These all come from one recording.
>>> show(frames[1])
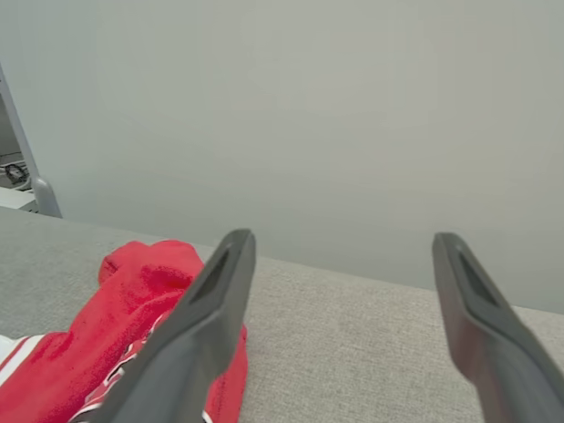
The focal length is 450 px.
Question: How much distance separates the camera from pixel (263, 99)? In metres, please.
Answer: 0.554

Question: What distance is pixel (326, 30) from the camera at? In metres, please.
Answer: 0.473

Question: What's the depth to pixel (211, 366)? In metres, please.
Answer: 0.083

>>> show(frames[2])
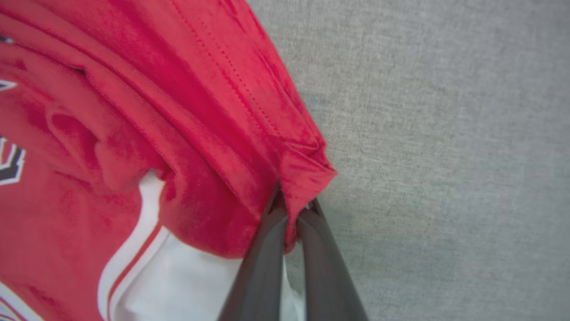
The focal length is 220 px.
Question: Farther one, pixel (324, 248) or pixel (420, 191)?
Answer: pixel (420, 191)

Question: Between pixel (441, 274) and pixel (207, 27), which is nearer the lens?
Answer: pixel (207, 27)

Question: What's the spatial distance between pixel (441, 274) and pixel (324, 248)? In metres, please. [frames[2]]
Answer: 0.094

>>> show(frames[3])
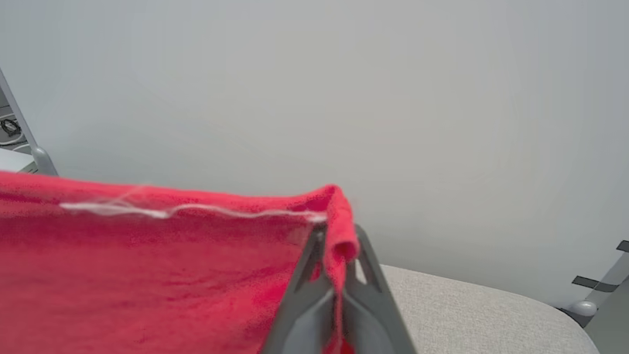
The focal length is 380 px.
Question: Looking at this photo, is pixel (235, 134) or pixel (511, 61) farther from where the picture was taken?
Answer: pixel (235, 134)

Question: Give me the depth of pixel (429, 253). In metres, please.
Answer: 0.672

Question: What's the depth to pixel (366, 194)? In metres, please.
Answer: 0.639

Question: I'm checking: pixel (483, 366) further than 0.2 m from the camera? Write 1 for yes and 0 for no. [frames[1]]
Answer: 0

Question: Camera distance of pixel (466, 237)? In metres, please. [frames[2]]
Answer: 0.108

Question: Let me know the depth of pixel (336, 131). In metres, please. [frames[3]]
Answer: 0.588

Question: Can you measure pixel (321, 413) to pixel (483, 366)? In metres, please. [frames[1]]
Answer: 0.219

